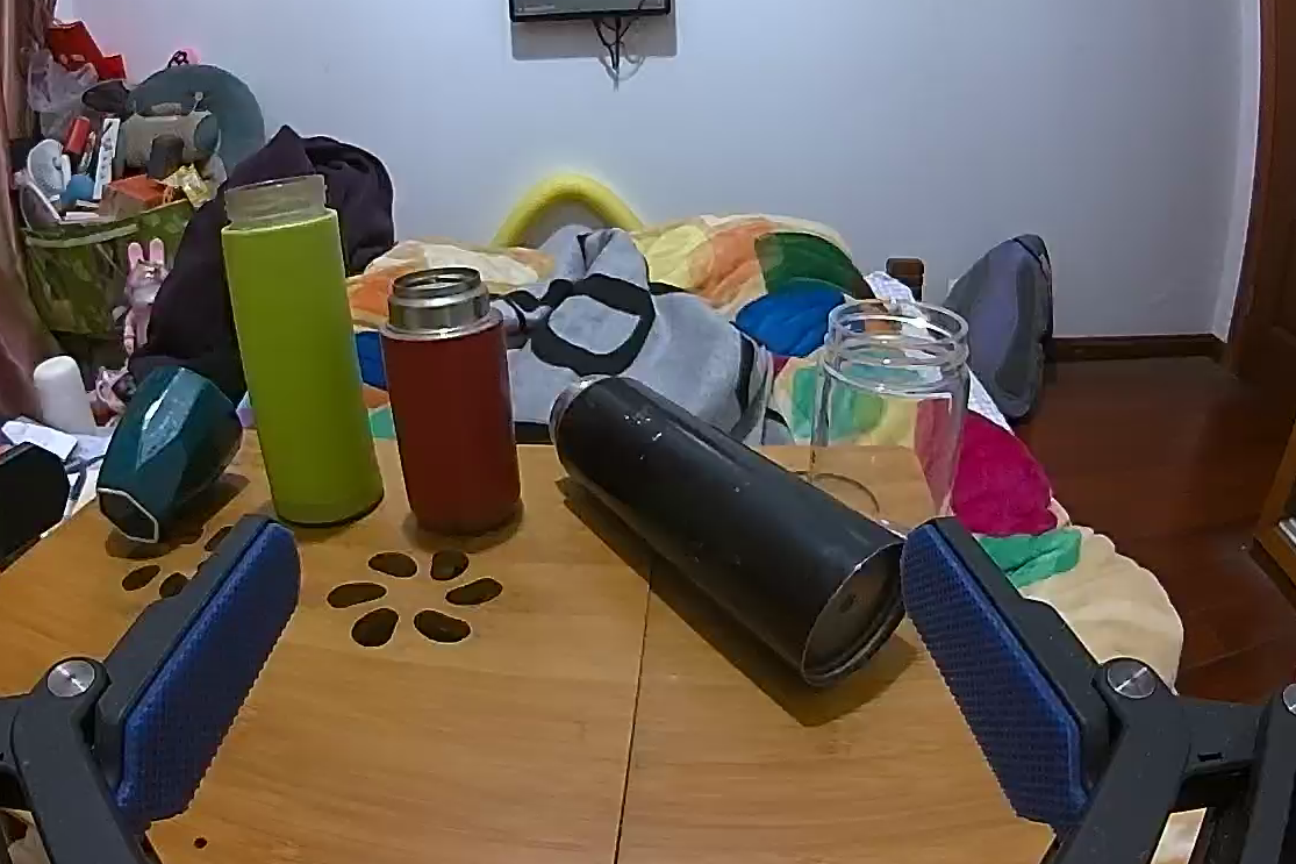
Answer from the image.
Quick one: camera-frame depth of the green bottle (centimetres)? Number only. 32.2
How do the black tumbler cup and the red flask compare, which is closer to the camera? black tumbler cup
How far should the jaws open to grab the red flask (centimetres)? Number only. 5.8
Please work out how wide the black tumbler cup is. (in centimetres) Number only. 5.8
